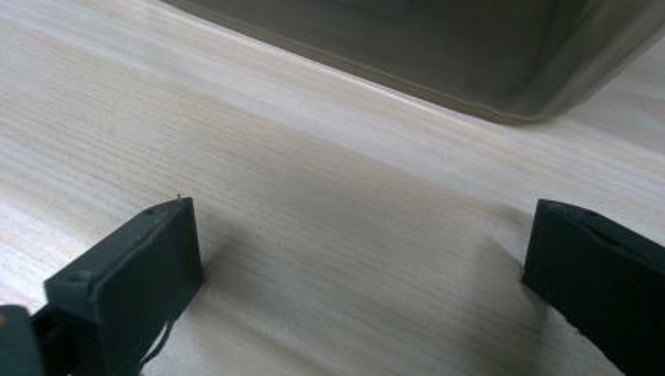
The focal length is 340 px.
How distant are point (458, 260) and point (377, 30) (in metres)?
0.078

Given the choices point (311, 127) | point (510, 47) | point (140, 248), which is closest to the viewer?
point (140, 248)

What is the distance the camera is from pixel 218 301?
0.093 meters

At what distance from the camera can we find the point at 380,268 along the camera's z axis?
98 millimetres

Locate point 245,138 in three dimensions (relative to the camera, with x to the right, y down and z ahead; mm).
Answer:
(-30, -17, 117)

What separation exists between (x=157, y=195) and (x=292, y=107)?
54mm

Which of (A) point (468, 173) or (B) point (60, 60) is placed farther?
(B) point (60, 60)

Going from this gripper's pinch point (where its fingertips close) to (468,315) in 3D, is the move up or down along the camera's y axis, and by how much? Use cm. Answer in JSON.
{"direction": "down", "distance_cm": 2.8}

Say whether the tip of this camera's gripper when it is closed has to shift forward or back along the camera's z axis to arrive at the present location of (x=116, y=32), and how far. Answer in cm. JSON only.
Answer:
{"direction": "forward", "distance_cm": 3.0}

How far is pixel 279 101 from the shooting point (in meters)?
0.125

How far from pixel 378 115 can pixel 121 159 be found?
0.293 ft

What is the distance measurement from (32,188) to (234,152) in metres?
0.065

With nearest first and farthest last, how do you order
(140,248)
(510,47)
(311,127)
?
(140,248) < (510,47) < (311,127)

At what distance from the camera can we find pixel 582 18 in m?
0.080

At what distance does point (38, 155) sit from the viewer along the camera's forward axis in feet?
0.375

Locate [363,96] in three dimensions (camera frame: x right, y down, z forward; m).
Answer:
(0.011, -0.034, 0.126)

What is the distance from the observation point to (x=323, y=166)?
0.112m

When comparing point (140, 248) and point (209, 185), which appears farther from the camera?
point (209, 185)

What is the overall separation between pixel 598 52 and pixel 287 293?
104 mm

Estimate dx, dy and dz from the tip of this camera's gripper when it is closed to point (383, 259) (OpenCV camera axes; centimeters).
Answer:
(0.6, 1.4, -1.4)

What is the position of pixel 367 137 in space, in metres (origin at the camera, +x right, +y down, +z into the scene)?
(0.012, -0.017, 0.117)

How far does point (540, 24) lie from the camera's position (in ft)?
0.283

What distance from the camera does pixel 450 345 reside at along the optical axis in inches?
3.47

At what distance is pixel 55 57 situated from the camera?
0.445 ft

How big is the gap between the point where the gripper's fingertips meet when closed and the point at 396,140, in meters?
0.027

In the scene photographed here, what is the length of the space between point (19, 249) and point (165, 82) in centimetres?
7.2
